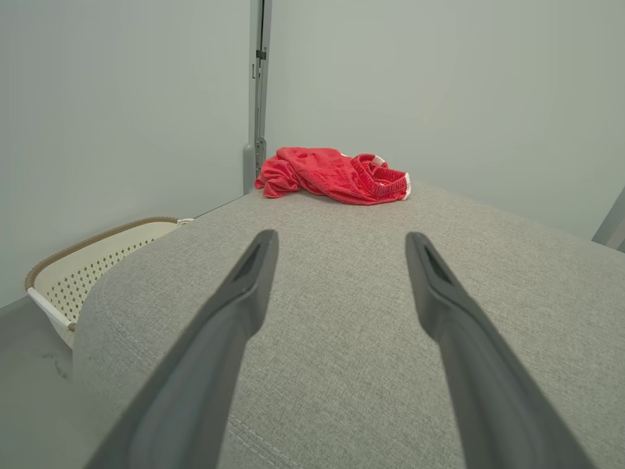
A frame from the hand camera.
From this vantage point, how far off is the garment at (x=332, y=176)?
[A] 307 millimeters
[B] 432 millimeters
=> [B]
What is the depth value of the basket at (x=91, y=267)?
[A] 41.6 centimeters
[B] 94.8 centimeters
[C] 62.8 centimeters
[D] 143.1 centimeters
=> [C]
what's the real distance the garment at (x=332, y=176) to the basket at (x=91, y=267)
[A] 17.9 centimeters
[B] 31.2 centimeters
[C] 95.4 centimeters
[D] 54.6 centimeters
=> [D]
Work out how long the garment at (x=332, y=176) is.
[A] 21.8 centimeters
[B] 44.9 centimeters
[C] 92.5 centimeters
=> [A]
